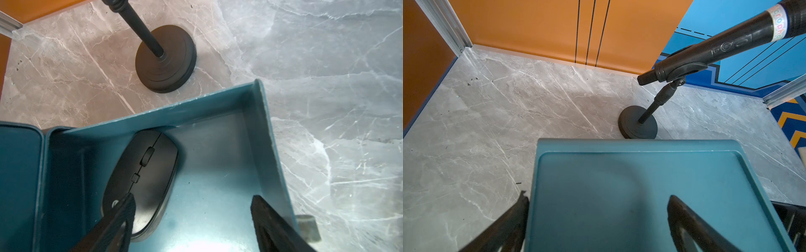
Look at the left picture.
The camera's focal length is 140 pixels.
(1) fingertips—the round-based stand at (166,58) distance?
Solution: 21.5 centimeters
